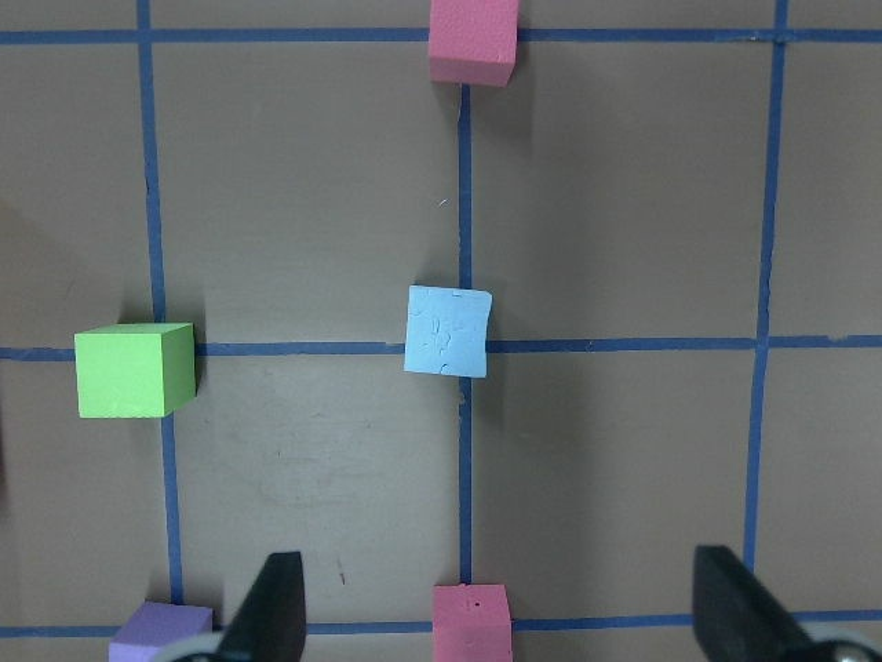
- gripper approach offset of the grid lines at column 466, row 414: 0.354 meters
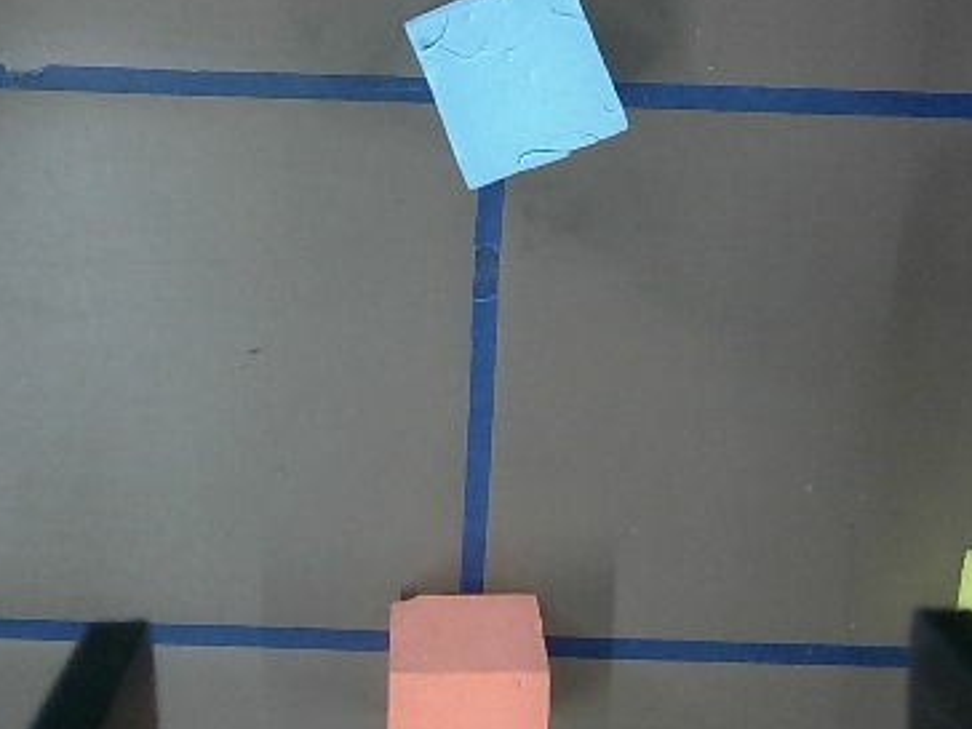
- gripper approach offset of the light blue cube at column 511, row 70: 0.268 meters
